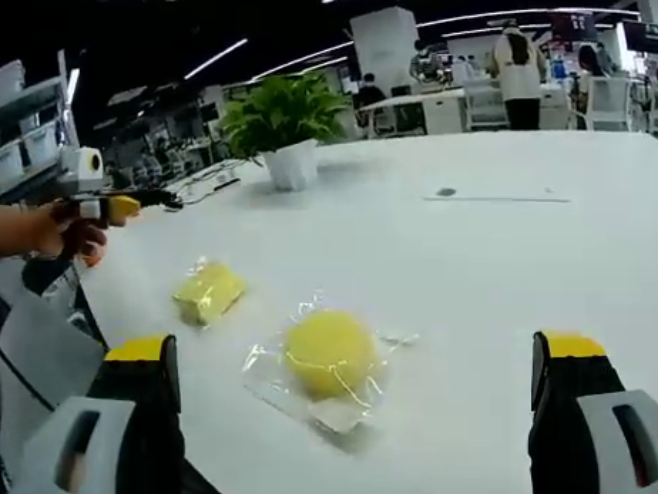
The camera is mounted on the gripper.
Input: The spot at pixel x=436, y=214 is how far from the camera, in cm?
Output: 49.9
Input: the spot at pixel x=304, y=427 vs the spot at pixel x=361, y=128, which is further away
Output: spot at pixel x=361, y=128
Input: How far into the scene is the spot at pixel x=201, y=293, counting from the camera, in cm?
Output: 38.5
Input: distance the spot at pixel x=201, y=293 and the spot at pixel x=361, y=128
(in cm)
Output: 411.9
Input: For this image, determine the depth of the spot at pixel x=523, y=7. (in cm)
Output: 348.4
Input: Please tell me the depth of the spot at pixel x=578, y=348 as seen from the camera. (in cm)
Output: 7.2
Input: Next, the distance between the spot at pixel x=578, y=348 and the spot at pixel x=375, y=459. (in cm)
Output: 18.0
